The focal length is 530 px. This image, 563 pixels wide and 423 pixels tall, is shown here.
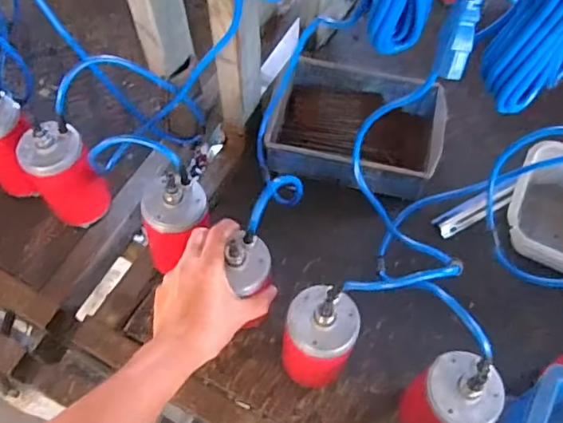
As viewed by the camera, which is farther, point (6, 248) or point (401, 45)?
point (6, 248)

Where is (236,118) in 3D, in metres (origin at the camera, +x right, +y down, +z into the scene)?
(-0.064, -0.131, 0.751)

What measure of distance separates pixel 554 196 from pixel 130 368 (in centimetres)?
63.7

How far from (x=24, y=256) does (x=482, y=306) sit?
624mm

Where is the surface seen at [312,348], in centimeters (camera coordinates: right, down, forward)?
(3.1, 13.6, 53.0)

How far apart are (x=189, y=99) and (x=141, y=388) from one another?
404 millimetres

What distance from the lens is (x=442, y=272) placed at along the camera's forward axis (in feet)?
1.650

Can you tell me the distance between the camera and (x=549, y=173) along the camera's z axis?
78.7 centimetres

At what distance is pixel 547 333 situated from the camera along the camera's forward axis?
689 mm

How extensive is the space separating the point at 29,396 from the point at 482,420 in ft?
1.927

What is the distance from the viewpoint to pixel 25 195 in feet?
2.484

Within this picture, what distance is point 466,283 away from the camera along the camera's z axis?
72.8 centimetres

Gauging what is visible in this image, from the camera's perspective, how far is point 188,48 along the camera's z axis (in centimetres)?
69.9

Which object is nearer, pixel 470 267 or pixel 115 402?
pixel 115 402

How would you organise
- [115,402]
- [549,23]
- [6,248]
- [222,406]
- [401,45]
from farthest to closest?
[6,248], [222,406], [401,45], [115,402], [549,23]

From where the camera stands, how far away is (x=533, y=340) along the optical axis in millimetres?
696

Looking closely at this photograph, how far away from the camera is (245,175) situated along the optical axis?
78.3 centimetres

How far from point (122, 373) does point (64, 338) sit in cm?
29.0

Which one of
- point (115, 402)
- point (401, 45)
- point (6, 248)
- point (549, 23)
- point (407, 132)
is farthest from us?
point (407, 132)

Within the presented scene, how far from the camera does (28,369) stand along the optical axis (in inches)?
25.92

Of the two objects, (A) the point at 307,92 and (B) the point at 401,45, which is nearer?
(B) the point at 401,45

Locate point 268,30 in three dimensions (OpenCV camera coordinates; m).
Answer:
(-0.023, -0.312, 0.918)

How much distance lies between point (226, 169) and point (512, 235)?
40.6 centimetres
